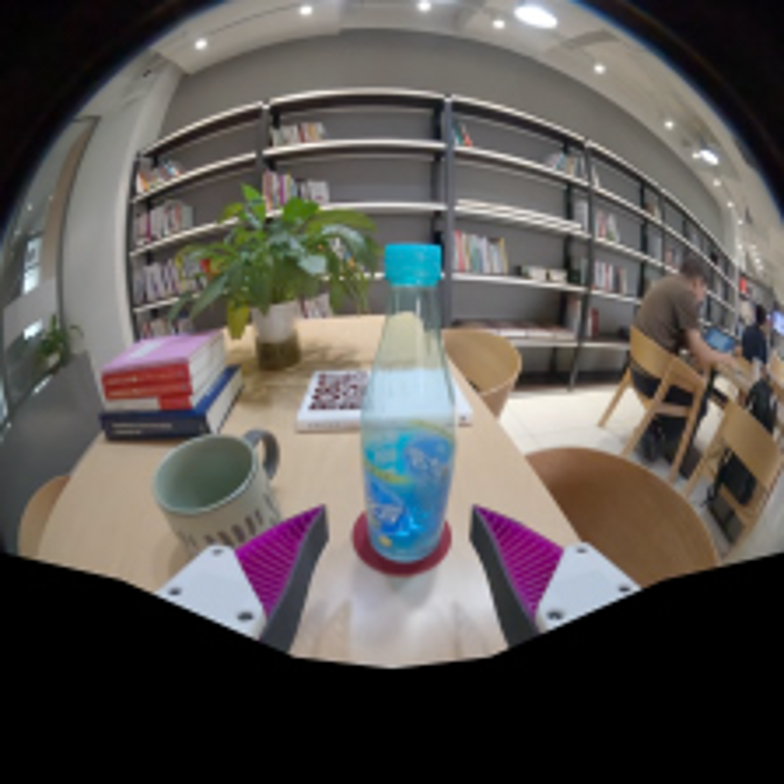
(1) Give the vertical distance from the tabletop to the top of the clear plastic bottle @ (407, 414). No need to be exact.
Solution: Roughly 0.23 m.
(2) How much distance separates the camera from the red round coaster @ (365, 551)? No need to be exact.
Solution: Roughly 0.24 m.
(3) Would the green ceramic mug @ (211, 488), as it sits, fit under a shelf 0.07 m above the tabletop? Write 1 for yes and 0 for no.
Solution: 0
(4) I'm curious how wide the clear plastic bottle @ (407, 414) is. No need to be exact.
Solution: Roughly 0.05 m.
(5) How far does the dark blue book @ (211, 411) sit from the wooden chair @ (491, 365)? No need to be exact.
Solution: Roughly 0.72 m.
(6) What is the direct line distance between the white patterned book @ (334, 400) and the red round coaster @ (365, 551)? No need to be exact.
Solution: Roughly 0.25 m.
